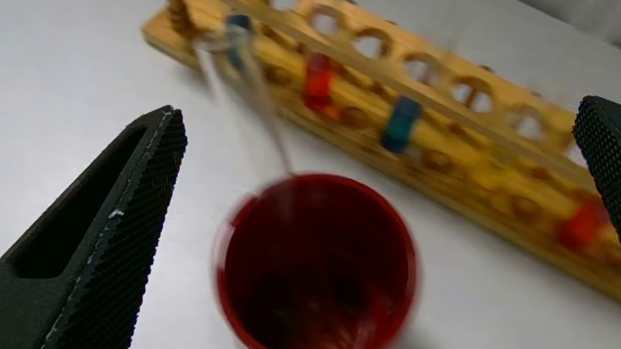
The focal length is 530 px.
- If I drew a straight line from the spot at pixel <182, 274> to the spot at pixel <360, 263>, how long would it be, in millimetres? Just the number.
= 98
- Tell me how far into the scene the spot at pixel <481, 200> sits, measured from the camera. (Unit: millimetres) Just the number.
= 313
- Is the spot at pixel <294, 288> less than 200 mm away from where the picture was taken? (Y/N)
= N.
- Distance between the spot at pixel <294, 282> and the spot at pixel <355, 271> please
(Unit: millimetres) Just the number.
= 32
